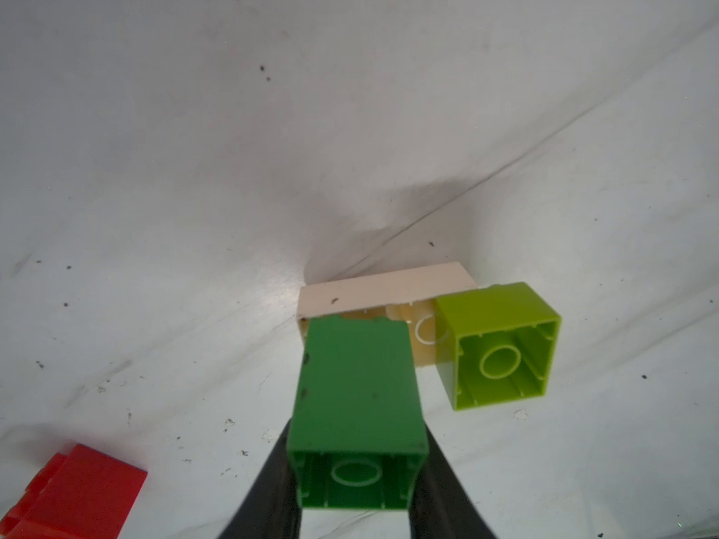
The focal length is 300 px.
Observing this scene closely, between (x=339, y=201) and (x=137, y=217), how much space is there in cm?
7.1

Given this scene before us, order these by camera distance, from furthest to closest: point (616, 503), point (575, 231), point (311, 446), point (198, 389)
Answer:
point (616, 503), point (198, 389), point (575, 231), point (311, 446)

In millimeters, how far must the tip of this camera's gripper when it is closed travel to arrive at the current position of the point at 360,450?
33

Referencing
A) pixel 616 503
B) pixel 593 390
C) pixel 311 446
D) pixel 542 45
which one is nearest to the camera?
pixel 311 446

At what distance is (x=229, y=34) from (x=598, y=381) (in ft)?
0.72

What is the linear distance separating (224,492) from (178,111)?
0.643 feet

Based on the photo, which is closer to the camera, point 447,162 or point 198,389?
point 447,162

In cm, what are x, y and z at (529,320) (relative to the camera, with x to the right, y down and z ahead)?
(5.0, 1.4, 9.0)

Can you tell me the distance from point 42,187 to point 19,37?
4.0cm

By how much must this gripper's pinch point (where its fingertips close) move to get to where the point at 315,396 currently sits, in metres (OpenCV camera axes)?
(-0.010, -0.019, -0.021)

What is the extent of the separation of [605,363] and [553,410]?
0.04 meters

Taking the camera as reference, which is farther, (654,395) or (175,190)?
(654,395)

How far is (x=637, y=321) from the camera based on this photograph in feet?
0.49

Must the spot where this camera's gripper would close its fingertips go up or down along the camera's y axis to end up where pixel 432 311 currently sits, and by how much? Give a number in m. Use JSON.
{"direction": "up", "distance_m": 0.035}

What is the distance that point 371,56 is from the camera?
0.09m

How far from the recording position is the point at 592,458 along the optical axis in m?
0.20

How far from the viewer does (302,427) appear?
0.229 ft

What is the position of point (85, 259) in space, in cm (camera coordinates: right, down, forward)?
(-10.1, -0.3, 11.0)

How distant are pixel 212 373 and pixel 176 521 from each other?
0.13 m

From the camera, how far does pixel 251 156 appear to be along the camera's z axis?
0.325ft

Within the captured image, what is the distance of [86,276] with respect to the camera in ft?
0.37

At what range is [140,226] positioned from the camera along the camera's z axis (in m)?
0.11

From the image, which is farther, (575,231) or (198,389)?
(198,389)

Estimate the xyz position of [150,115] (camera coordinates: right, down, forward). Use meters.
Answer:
(-0.064, -0.044, 0.091)

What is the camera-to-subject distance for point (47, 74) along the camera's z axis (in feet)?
0.28

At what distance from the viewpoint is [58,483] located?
0.461ft

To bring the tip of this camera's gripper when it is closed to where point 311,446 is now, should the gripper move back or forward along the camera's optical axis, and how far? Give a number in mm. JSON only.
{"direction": "back", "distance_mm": 30}
